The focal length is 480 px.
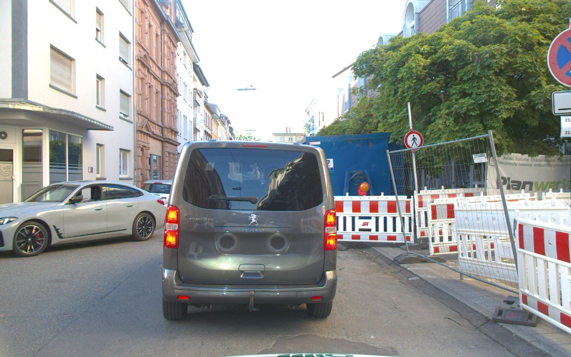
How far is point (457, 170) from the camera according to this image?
27.0 metres

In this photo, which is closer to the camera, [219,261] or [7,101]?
[219,261]

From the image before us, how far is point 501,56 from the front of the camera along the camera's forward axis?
9364mm

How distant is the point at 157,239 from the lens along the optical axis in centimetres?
1200

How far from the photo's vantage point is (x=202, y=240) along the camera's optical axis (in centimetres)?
478

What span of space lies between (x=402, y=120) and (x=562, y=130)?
378 centimetres

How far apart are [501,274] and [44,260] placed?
7.79m

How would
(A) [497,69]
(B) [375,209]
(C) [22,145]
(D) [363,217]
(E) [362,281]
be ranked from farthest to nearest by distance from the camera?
(C) [22,145]
(D) [363,217]
(B) [375,209]
(A) [497,69]
(E) [362,281]

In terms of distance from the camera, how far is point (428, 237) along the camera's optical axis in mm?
9592

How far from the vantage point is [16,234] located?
30.0 feet

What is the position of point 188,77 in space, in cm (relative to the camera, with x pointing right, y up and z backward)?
(-983, 905, -4634)

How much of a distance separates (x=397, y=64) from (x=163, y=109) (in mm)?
25279

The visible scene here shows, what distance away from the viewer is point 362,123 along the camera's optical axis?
1929cm

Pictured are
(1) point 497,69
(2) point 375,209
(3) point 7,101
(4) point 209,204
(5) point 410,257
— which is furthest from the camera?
(3) point 7,101

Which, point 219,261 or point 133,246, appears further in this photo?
point 133,246

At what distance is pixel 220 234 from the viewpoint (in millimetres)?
4702

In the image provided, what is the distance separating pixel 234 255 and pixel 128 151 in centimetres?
2253

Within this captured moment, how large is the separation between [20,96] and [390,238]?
11.2 metres

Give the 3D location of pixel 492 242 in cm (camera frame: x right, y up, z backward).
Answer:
(273, -86, -647)

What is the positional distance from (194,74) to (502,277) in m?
48.2

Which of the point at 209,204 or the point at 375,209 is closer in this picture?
the point at 209,204

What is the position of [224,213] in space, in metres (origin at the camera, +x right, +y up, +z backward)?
(-0.64, -0.36, -4.70)

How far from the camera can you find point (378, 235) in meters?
10.7
